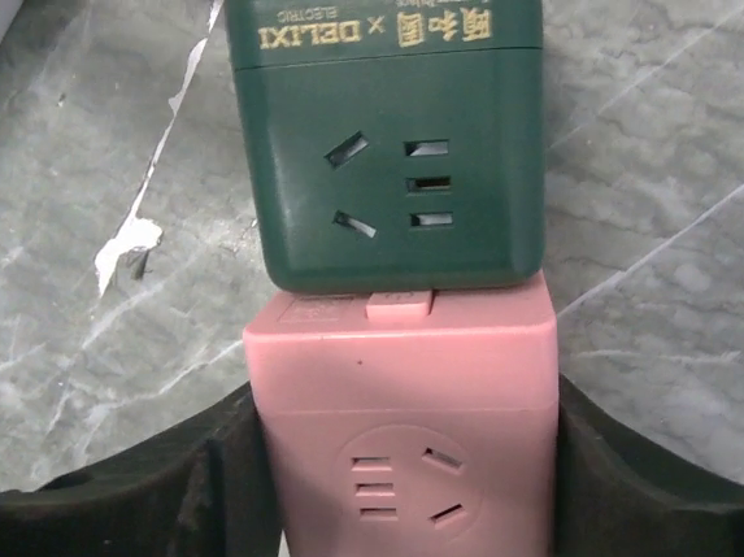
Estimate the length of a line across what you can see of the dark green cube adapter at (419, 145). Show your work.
True span ≈ 5.0 cm
Edges: (247, 147), (542, 144)
Span in pixels = √((542 - 247)² + (147 - 144)²) = 295 px
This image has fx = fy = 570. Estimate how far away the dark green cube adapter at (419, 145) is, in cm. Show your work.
Depth = focal length × true span / span in pixels = 570 × 5.0 / 295 = 9.7 cm
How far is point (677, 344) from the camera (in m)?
0.162
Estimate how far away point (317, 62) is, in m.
0.089
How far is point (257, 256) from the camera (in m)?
0.172
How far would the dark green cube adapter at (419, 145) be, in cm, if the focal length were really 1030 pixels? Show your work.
Depth = focal length × true span / span in pixels = 1030 × 5.0 / 295 = 17.5 cm
